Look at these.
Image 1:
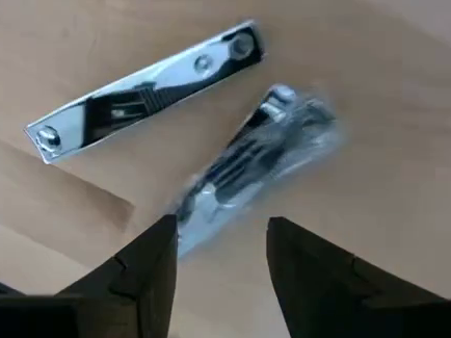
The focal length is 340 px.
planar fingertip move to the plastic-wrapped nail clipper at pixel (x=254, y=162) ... right by 0.011 metres, then up by 0.020 metres
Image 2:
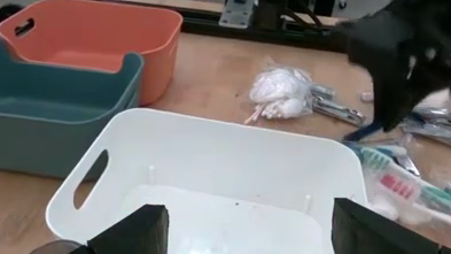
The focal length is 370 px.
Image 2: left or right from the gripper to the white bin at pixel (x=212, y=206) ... left
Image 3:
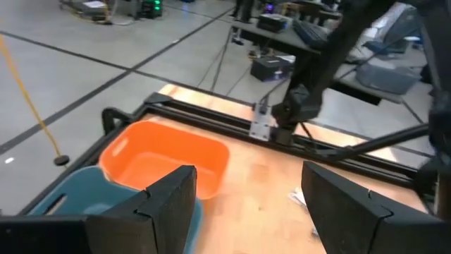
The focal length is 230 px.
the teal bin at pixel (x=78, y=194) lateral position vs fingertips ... left by 0.234 metres
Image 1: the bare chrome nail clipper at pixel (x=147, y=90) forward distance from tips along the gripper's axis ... 0.007 metres
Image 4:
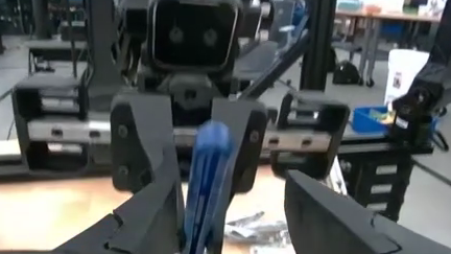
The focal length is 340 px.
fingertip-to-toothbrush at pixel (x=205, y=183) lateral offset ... left by 0.008 metres
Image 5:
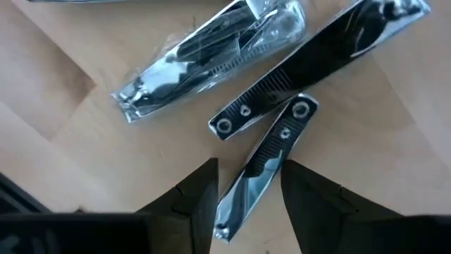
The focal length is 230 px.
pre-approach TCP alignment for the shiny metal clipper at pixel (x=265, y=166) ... right by 0.006 metres, then up by 0.006 metres
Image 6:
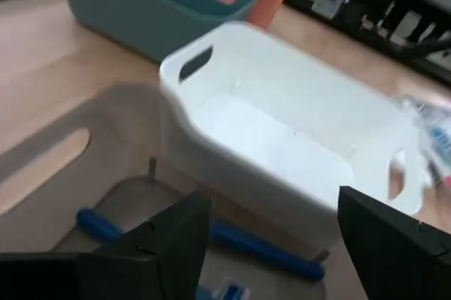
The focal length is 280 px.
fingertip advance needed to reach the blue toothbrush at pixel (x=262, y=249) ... 0.067 metres
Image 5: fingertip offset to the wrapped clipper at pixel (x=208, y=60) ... left by 0.017 metres, then up by 0.050 metres, then back by 0.008 metres
